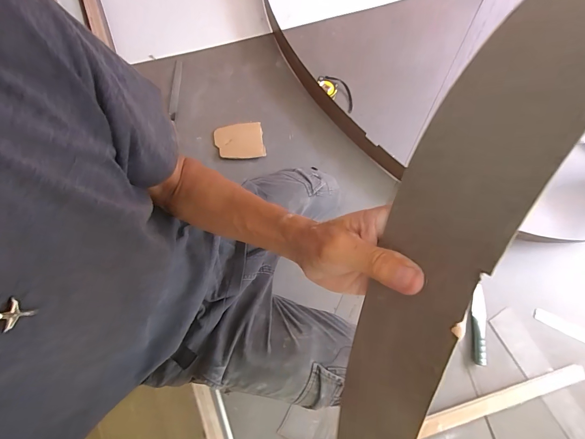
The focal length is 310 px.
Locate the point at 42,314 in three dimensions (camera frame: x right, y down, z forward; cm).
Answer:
(-16.5, 6.3, 20.5)

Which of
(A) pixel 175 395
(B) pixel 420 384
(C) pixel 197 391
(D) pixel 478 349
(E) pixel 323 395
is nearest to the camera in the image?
(B) pixel 420 384

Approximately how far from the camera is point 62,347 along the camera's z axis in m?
0.23

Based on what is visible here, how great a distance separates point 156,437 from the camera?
3.591ft

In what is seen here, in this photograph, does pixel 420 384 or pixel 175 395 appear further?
pixel 175 395

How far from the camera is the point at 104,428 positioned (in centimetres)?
109.0

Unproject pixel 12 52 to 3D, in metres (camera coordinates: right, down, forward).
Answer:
(-0.153, -0.091, 0.170)

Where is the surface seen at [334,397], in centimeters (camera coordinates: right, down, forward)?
(6.8, 29.2, 50.7)

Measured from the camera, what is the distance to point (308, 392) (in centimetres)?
50.1

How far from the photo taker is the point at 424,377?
0.19 meters

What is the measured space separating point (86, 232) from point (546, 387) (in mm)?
1110

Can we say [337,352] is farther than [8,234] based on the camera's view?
Yes

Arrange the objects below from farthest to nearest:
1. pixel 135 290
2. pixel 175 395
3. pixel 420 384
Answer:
1. pixel 175 395
2. pixel 135 290
3. pixel 420 384

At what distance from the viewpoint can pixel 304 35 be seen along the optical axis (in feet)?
3.24

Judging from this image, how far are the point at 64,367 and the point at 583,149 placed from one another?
1.37 m

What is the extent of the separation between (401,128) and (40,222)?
0.94 metres

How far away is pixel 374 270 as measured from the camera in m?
0.20

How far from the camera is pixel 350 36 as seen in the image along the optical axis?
3.326ft

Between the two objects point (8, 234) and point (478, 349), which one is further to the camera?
point (478, 349)

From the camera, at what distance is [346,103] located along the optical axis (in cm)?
95.3

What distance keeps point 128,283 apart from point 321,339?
13.43 inches

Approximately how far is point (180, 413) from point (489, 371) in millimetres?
1048

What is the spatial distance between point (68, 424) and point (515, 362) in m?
1.00
